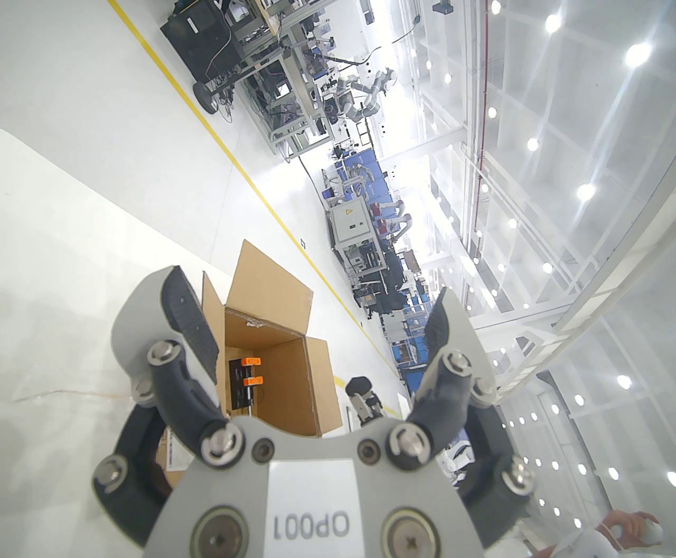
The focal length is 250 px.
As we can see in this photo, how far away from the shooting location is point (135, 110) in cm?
133.3

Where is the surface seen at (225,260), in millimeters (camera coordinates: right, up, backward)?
(-656, 95, -1723)

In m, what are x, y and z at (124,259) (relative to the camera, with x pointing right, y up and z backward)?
(-0.350, 0.026, -0.438)

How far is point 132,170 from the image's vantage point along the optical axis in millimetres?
1221

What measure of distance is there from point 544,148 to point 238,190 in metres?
4.948

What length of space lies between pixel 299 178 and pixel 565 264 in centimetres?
504.5

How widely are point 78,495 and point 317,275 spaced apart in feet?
10.915

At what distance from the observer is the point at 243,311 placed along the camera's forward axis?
0.428 meters

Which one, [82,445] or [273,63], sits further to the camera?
[273,63]

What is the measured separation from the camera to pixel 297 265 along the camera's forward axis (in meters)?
3.009

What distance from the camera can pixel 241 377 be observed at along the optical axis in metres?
0.577

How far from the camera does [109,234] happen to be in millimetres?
424

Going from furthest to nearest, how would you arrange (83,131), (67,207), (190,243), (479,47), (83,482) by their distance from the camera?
(479,47), (190,243), (83,131), (67,207), (83,482)

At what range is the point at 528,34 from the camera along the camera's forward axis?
3321 mm

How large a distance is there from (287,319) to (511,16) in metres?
5.842

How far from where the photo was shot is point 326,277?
392.6cm

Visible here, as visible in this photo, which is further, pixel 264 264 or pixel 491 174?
pixel 491 174

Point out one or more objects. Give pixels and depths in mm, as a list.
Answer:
- box (274,358): 639 mm
